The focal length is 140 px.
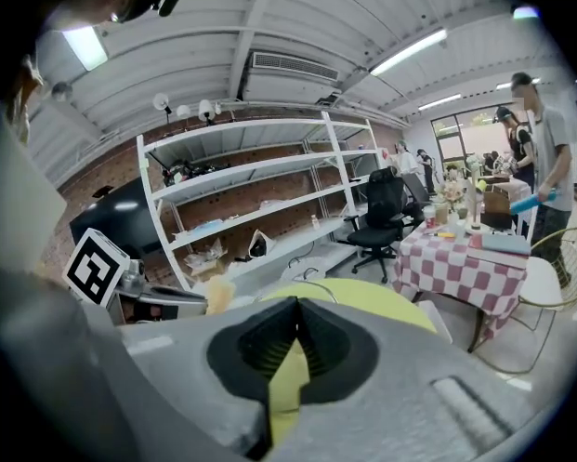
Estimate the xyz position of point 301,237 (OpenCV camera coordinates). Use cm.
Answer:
(14.6, 7.3, 156.7)

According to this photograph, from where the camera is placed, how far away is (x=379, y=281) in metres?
1.28

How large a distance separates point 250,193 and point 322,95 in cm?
201.4

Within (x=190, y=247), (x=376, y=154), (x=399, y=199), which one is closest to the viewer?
(x=399, y=199)

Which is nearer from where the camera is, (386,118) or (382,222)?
(382,222)

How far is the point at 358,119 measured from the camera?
257.5cm

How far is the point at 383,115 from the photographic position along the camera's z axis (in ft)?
8.19

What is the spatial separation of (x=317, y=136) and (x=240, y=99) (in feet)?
4.22

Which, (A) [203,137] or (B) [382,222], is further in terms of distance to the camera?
(B) [382,222]

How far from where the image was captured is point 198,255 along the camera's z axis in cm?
110.9

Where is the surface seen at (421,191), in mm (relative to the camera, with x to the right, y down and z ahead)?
(1708, -487, 1335)

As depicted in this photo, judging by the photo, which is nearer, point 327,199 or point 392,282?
point 392,282

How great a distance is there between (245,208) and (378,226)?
169.6 cm

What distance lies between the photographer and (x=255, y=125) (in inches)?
44.30

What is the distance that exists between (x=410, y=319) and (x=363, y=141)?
3300mm

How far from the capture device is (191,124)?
1.36 meters

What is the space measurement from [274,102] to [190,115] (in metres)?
1.20

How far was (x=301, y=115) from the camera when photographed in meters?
1.97

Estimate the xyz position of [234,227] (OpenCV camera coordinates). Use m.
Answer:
(-0.693, -0.045, 1.748)

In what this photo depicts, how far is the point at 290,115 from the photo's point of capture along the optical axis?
189.0 cm

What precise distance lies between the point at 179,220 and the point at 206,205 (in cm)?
36.2

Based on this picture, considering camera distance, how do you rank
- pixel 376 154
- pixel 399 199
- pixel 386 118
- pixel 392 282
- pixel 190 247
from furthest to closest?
pixel 386 118
pixel 376 154
pixel 190 247
pixel 399 199
pixel 392 282

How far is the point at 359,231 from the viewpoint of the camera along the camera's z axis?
1600 mm
